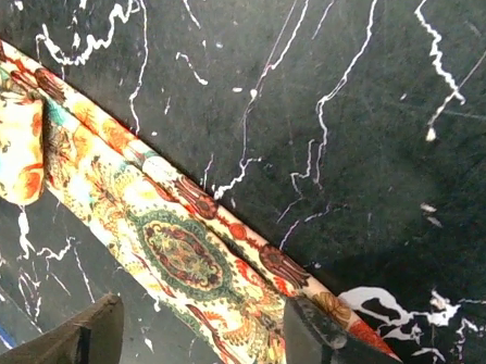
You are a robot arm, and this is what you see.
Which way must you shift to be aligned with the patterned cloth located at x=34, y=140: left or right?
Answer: left
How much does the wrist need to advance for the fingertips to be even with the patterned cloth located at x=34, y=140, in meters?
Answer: around 0.069 m
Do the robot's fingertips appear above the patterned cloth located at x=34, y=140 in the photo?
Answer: no
